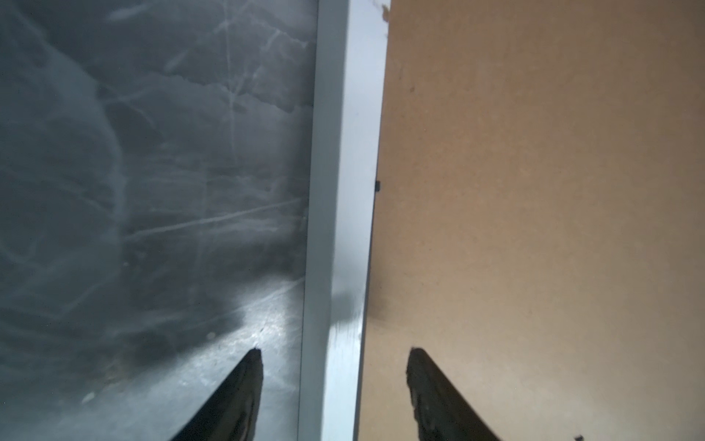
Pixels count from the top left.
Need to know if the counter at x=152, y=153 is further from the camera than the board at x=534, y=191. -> No
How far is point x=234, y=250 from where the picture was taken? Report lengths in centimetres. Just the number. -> 10.1
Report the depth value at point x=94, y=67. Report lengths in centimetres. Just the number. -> 7.3
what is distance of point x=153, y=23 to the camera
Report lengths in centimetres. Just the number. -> 7.7
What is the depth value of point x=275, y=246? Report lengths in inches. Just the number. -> 4.3
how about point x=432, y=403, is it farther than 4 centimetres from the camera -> Yes
